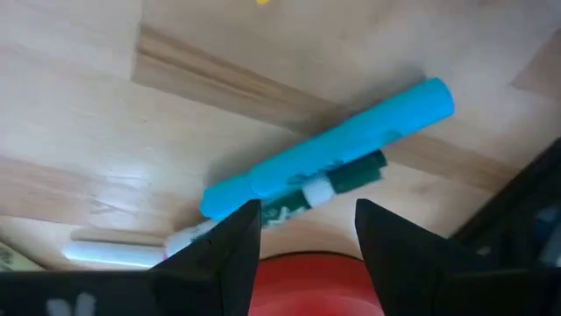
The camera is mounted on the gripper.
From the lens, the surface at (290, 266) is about 18.6 cm away.
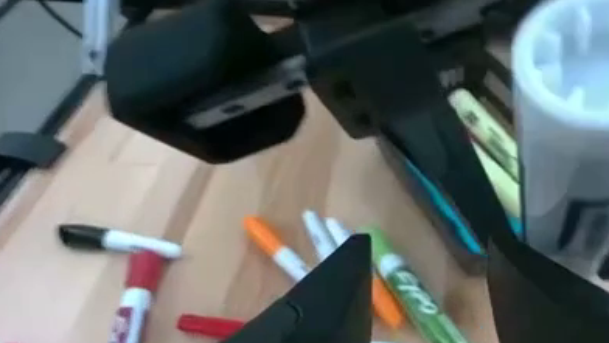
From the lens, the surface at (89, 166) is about 41.2 cm away.
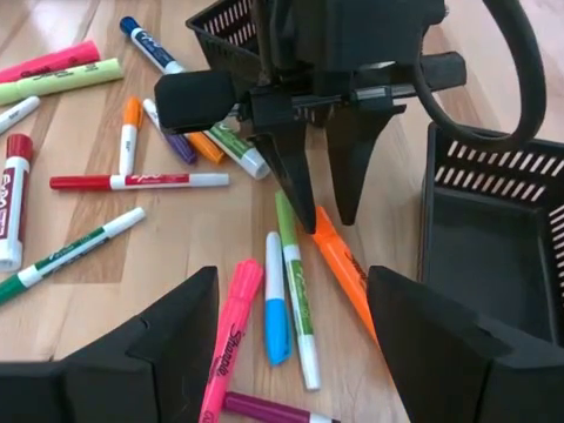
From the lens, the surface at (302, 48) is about 18.1 cm away.
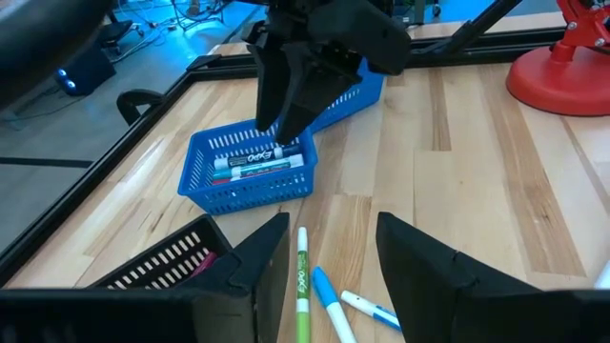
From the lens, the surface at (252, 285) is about 5.9 cm away.
